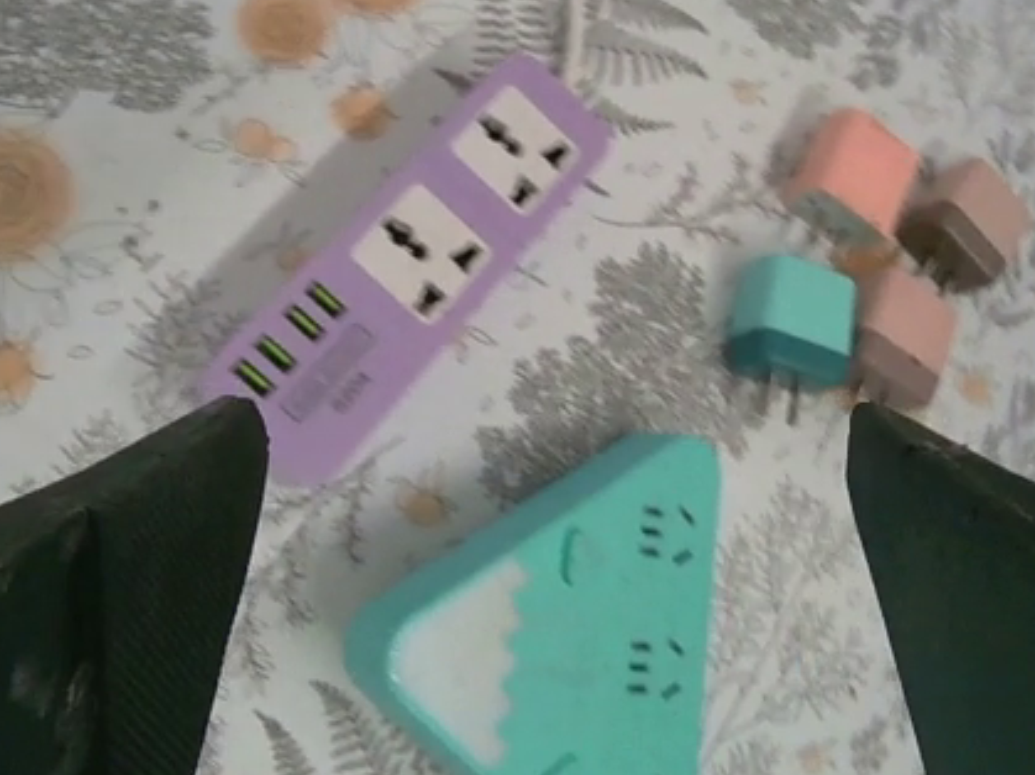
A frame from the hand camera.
Input: Measuring how far the plug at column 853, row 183 is from the purple power strip, with the tape's end hooked on the plug, which way does the tape run across the photo: left or right?
Output: left
Input: Would pushing the purple power strip toward the plug send it rightward in this image?
Output: yes
